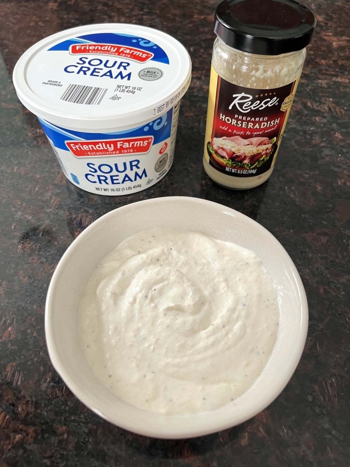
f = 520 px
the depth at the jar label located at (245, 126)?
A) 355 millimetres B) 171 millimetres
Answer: A) 355 millimetres
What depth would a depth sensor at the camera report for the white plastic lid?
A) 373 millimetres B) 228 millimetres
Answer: A) 373 millimetres
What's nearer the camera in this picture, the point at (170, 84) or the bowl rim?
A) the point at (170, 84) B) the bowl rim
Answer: B) the bowl rim
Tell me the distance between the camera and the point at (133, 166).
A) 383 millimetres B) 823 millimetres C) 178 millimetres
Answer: A) 383 millimetres
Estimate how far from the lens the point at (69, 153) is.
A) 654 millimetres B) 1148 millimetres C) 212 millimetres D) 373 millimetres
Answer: D) 373 millimetres
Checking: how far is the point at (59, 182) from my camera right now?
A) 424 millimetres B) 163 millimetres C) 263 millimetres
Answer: A) 424 millimetres
